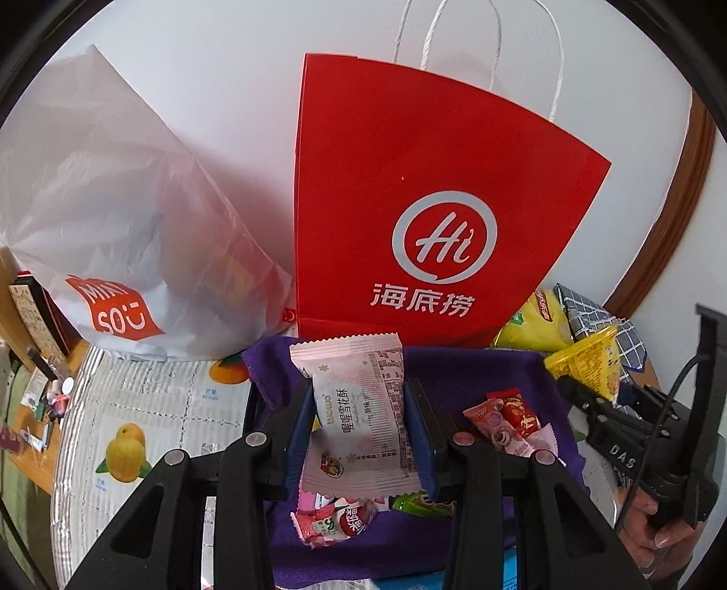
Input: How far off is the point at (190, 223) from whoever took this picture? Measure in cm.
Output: 16.4 cm
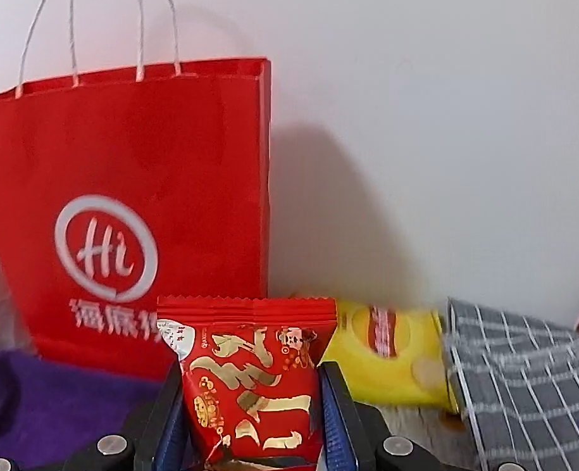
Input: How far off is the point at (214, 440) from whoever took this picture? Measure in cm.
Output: 8.4 cm
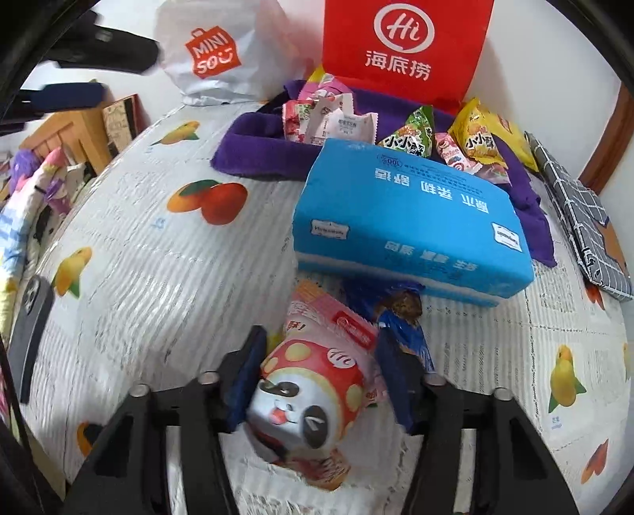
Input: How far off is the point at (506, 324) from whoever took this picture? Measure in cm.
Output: 15.1 cm
